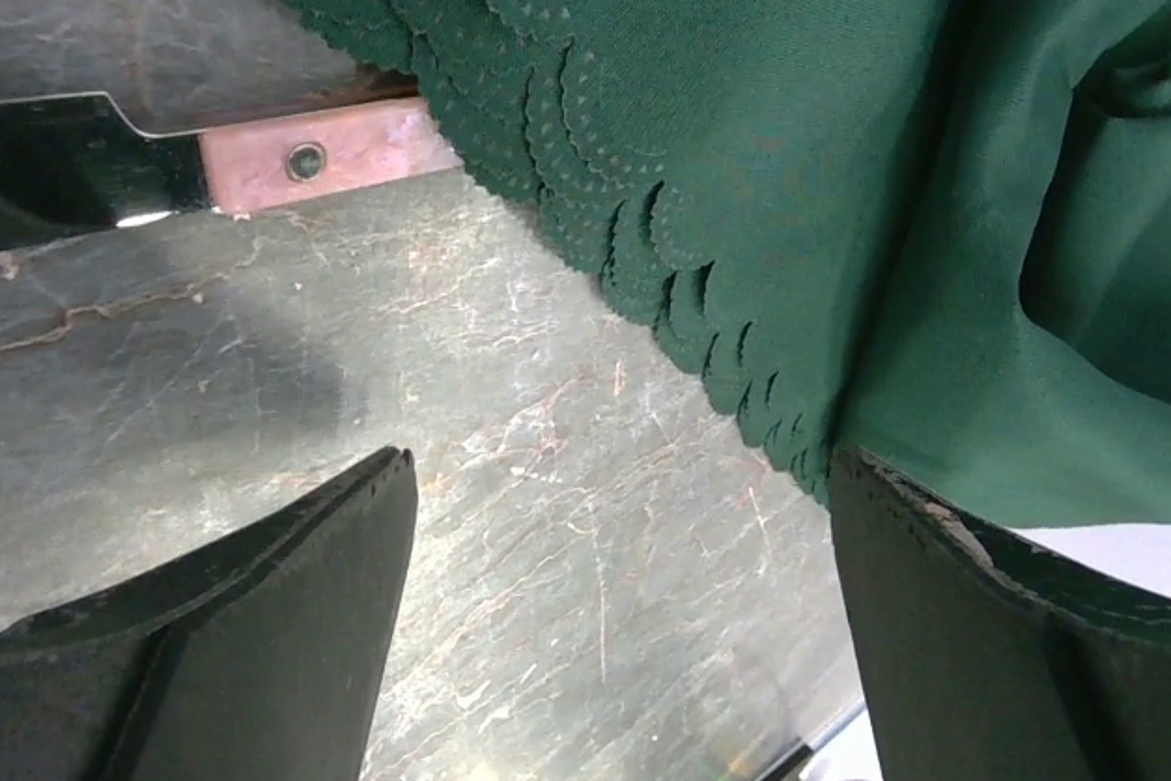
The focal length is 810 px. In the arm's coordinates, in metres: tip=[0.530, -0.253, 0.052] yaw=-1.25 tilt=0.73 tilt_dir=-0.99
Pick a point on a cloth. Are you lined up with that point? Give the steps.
Cloth: pixel (904, 144)
Going straight down, the gripper lands at: (503, 365)
Gap right in the image ≈ 0.114 m
Gap up in the image ≈ 0.020 m
Image right, in the arm's axes = (cos(yaw), sin(yaw)) = (cos(-1.25), sin(-1.25)) = (0.315, -0.949)
Image up, in the arm's axes = (-sin(yaw), cos(yaw)) = (0.949, 0.315)
Move = gap right × image right + gap up × image up = 0.114 × (0.315, -0.949) + 0.020 × (0.949, 0.315) = (0.055, -0.102) m
New position = tip + move = (0.530, -0.253) + (0.055, -0.102) = (0.585, -0.355) m
Length of the move = √(0.055² + (-0.102)²) = 0.116 m
Lined up (within 0.02 m)? 0.116 ≥ 0.02, so no
